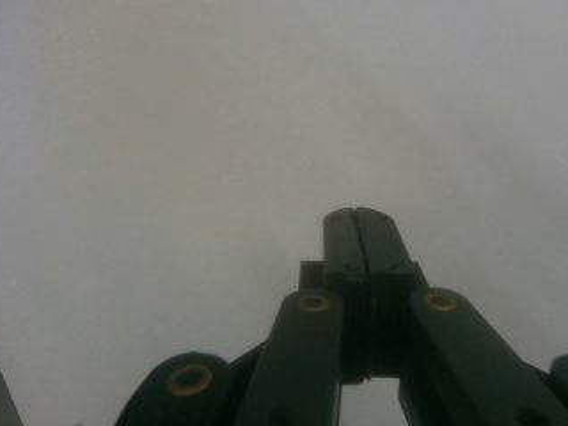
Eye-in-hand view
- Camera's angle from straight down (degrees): 19
